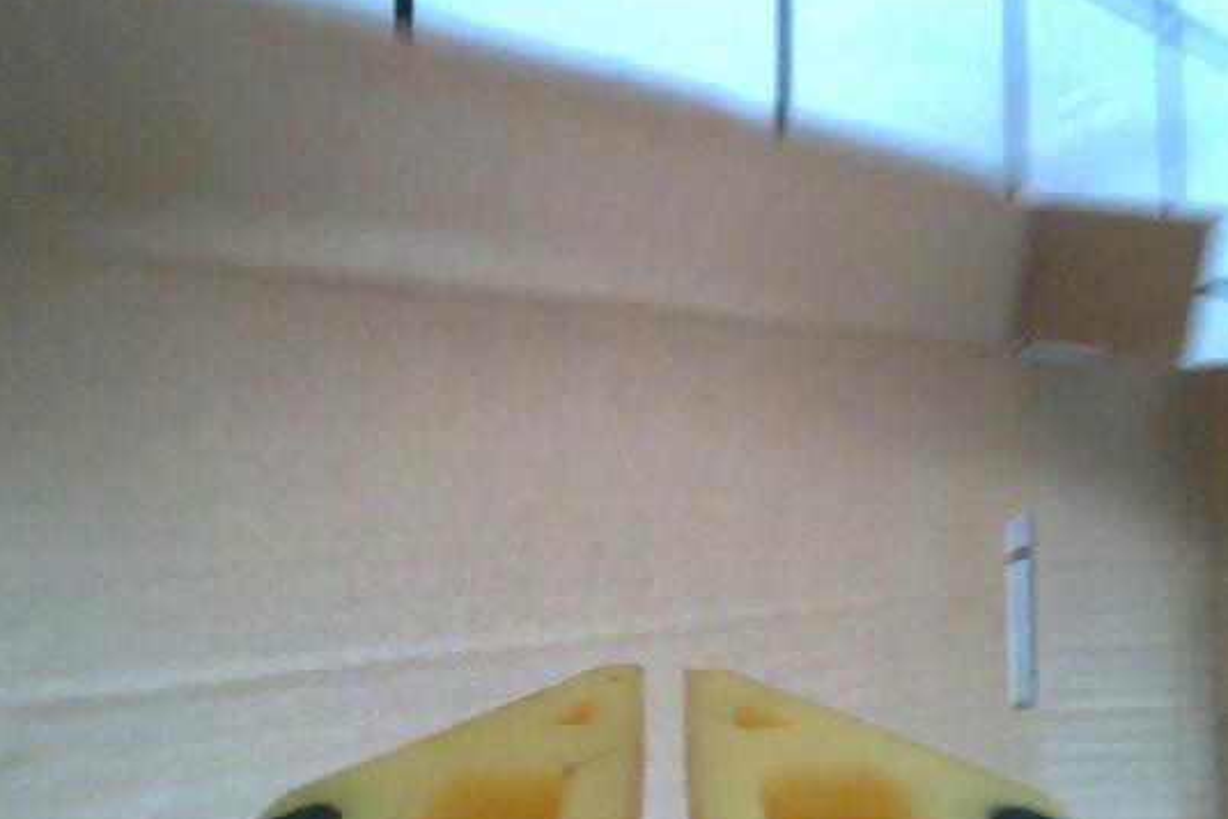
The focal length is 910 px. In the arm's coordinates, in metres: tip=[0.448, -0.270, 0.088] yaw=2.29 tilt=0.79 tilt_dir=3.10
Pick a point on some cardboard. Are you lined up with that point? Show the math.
Cardboard: pixel (386, 386)
Where the gripper would land if it went straight down: (381, 599)
Offset right in the picture ≈ 0.000 m
Offset up in the picture ≈ 0.039 m
Picture right, in the arm's axes = (cos(yaw), sin(yaw)) = (cos(2.29), sin(2.29)) = (-0.659, 0.752)
Picture up, in the arm's axes = (-sin(yaw), cos(yaw)) = (-0.752, -0.659)
Move = offset right × picture right + offset up × picture up = 0.000 × (-0.659, 0.752) + 0.039 × (-0.752, -0.659) = (-0.029, -0.026) m
Goal = tip + move = (0.448, -0.270) + (-0.029, -0.026) = (0.419, -0.296) m
Length of the move = √((-0.029)² + (-0.026)²) = 0.039 m
Lined up (within 0.02 m)? 0.039 ≥ 0.02, so no
